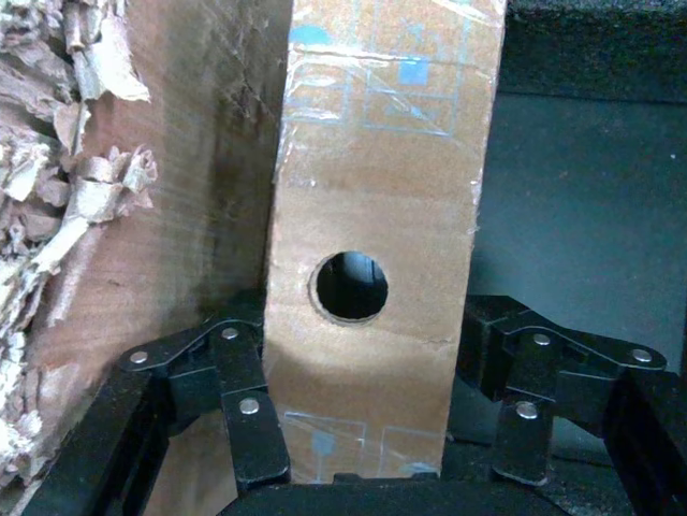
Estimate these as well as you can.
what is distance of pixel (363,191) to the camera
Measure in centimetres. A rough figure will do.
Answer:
12 cm or so.
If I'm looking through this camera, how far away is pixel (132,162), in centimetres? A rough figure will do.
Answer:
10 cm, roughly.
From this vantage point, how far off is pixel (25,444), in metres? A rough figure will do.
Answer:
0.09 m.
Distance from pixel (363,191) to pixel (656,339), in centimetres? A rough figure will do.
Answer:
approx 24 cm
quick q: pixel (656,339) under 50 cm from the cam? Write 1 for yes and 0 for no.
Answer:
1
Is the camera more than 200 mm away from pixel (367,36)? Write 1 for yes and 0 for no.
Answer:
0
